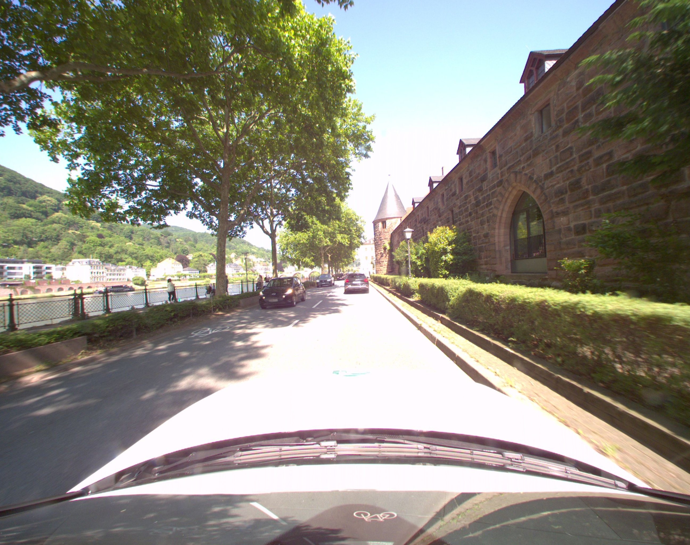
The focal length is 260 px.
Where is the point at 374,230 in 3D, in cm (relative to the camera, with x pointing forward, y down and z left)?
(5356, -837, -518)

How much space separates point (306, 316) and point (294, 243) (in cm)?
4263

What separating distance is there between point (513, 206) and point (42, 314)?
21.6 meters

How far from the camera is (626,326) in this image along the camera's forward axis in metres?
2.30

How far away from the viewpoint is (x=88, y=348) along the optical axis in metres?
5.86

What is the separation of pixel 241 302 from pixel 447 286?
35.6ft

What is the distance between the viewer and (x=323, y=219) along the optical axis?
3290 cm

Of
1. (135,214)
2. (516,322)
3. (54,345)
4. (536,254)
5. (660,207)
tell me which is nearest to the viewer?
(516,322)

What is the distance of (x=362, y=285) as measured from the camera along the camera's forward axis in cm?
1790

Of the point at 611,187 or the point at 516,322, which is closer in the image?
the point at 516,322

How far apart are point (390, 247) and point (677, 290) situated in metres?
45.0

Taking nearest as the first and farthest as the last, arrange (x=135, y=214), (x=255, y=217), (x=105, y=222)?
1. (x=105, y=222)
2. (x=135, y=214)
3. (x=255, y=217)

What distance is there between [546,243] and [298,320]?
35.2 feet

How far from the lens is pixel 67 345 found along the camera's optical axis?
17.8ft

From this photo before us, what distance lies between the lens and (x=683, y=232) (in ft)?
21.3

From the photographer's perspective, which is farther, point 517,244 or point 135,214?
point 135,214

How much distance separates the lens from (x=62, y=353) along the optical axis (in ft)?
17.4

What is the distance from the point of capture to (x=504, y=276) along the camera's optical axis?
46.7ft

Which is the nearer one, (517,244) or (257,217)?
(517,244)

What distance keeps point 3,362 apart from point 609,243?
1233 cm

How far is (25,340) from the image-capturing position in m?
4.78

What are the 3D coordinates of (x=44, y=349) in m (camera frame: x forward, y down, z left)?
(5.05, 1.51, 5.96)

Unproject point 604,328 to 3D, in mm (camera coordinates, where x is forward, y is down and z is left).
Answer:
(2486, 548, -2452)
